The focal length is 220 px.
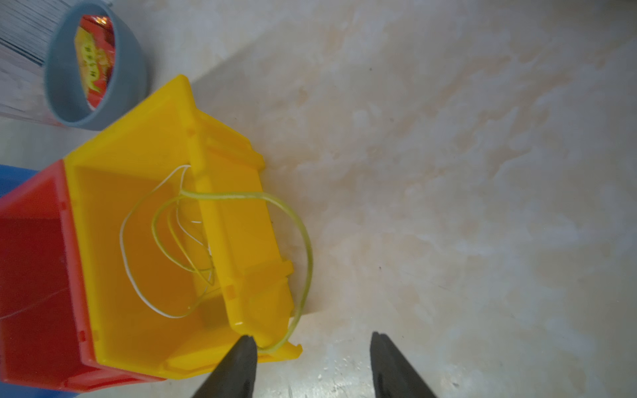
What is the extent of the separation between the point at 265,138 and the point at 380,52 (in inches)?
4.46

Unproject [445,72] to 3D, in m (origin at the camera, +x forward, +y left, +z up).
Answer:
(0.159, -0.093, 0.093)

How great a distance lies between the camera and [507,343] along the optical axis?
144 millimetres

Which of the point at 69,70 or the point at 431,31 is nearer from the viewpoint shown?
the point at 431,31

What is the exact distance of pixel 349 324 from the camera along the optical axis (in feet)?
0.575

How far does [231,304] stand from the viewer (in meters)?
0.117

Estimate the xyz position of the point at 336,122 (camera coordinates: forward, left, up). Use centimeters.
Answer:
(18.2, -1.9, 6.8)

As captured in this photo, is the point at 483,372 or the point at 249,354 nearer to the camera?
the point at 249,354

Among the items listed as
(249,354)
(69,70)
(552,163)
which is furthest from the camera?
(69,70)

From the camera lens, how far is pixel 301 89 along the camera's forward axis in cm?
19.2

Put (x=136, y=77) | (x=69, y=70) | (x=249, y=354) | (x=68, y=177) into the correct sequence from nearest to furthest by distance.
(x=249, y=354)
(x=68, y=177)
(x=136, y=77)
(x=69, y=70)

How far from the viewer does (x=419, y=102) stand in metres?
0.164

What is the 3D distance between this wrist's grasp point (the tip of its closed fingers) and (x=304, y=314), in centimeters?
9.6

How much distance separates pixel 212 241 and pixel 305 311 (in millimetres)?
101

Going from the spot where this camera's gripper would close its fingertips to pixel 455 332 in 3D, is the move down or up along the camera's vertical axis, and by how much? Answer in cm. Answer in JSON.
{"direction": "down", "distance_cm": 2.7}

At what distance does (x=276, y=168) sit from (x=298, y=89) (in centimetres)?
6.7

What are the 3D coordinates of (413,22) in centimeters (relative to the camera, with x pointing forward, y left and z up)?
(16.6, -7.4, 13.2)

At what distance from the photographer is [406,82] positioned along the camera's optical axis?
167mm

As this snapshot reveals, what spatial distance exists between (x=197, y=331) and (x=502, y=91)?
294mm

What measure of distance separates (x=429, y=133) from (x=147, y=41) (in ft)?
1.028

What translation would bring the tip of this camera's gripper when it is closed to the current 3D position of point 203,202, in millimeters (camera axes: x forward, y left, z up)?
(29, 63, 55)

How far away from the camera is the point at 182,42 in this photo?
9.29 inches

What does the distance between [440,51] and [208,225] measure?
0.629 feet

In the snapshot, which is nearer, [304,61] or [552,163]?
[552,163]

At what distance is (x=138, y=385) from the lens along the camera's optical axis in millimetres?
246

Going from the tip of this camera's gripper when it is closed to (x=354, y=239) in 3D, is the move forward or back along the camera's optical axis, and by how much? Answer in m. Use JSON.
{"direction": "forward", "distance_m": 0.080}

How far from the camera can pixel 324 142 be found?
0.185 m
